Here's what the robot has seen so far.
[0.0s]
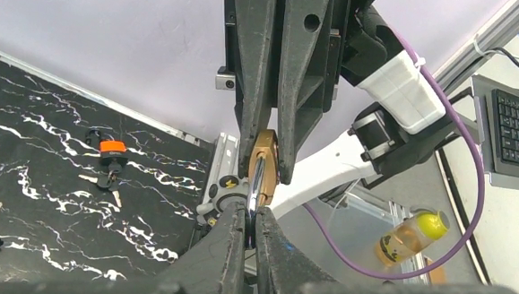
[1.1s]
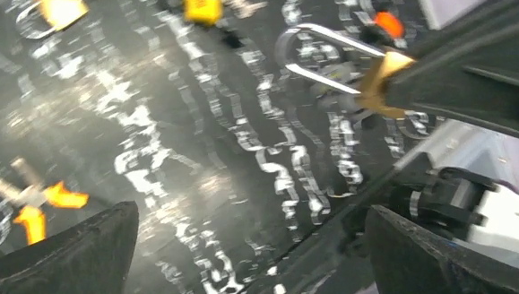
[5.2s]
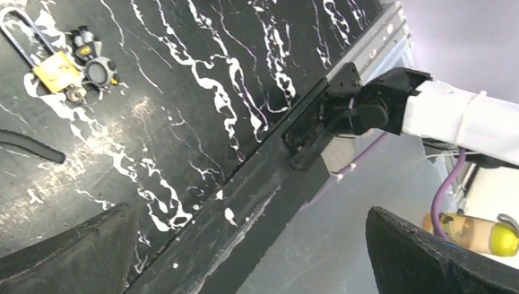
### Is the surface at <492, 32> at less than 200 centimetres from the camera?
yes

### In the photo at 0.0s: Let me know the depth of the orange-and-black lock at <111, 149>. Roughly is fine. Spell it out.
seventy centimetres

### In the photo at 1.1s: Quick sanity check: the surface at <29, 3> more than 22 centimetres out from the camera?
yes

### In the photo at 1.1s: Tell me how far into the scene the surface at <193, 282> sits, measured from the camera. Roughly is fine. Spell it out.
forty-four centimetres

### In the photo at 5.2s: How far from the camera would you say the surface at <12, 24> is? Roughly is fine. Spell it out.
thirty-two centimetres

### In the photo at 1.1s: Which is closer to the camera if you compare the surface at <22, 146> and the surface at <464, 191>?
the surface at <22, 146>

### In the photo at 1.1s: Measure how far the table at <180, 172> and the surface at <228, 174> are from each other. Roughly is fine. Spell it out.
six centimetres

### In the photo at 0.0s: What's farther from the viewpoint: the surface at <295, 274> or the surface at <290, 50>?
the surface at <290, 50>

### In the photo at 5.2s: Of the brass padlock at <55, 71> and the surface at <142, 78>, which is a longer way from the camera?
the surface at <142, 78>

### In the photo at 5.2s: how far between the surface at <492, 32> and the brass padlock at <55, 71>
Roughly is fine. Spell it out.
sixty-seven centimetres

